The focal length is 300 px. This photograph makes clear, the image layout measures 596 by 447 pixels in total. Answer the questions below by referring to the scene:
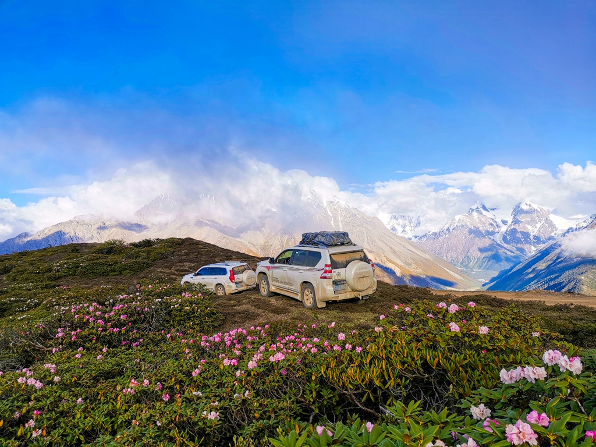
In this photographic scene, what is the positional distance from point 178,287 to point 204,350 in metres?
6.81

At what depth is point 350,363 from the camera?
11.8 feet

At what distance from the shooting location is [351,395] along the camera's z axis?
3.14 meters

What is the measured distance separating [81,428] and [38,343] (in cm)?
524

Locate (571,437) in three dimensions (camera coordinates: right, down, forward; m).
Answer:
(1.33, 1.04, 1.45)

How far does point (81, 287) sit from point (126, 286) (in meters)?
4.65

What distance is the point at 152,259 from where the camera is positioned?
25281 millimetres

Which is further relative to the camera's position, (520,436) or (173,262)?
(173,262)

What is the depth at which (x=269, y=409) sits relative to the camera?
3074 millimetres

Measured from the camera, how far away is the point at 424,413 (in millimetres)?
2051

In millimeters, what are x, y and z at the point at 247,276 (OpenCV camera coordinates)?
(-2519, 2665, 14969)

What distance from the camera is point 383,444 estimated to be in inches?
64.9

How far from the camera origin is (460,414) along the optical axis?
271cm

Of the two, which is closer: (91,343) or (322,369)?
(322,369)

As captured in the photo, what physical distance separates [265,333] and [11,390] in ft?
13.1

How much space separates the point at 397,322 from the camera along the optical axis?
15.5 feet

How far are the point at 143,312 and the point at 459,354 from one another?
333 inches

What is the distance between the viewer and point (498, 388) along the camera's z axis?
2.38 meters

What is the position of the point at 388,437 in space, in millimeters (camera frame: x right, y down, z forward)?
(555, 1313, 1836)

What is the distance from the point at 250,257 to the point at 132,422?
24.1 m

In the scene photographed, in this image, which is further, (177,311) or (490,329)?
(177,311)

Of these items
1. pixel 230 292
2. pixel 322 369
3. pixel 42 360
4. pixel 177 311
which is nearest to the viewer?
pixel 322 369

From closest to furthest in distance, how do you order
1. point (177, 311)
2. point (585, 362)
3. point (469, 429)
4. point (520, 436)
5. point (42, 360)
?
point (520, 436), point (469, 429), point (585, 362), point (42, 360), point (177, 311)
